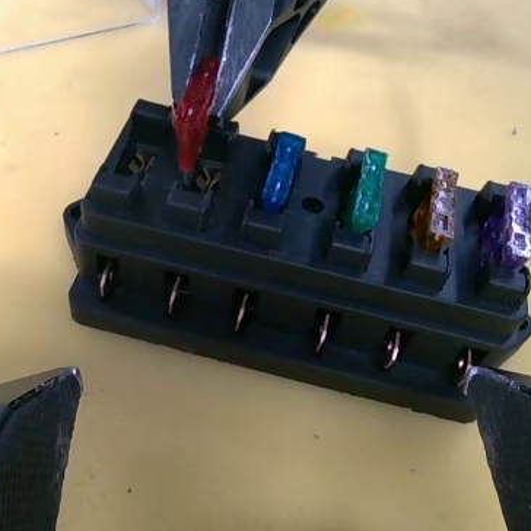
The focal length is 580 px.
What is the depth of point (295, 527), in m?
0.12
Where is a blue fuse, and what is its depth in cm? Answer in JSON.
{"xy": [289, 146], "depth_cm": 12.6}
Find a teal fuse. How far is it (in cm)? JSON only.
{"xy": [361, 218], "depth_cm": 11.9}
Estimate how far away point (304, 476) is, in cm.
12.3
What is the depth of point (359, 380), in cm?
13.2
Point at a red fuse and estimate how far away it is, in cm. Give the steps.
Location: (188, 117)
Edges: (181, 168), (202, 60)
Span in pixels = √((202 - 181)² + (168 - 60)²) = 110 px
True span ≈ 2.2 cm
Depth = focal length · true span / span in pixels = 580 · 2.2 / 110 = 11.6 cm
